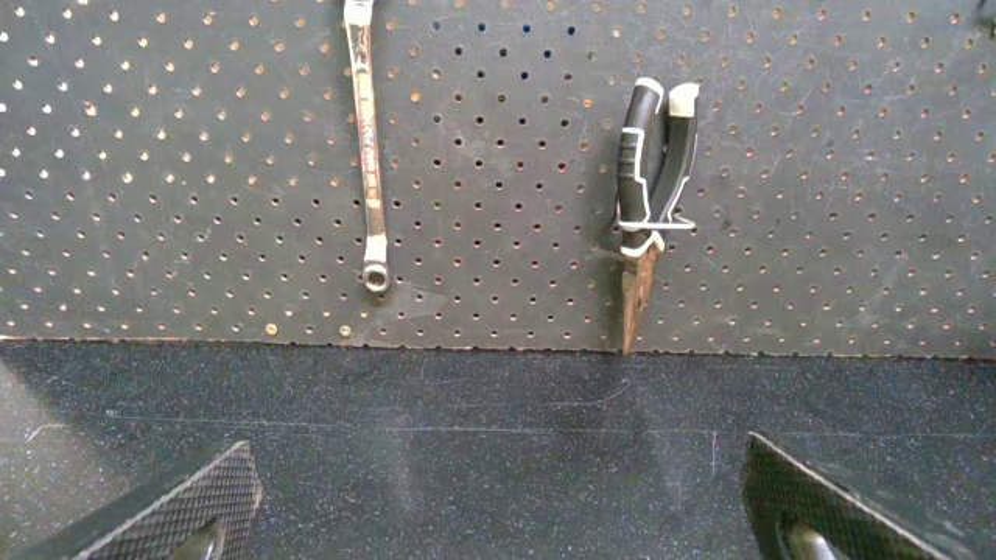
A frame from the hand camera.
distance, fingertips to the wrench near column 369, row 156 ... 24 centimetres.
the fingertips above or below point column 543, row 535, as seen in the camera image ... Above.
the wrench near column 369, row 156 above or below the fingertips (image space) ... Above.
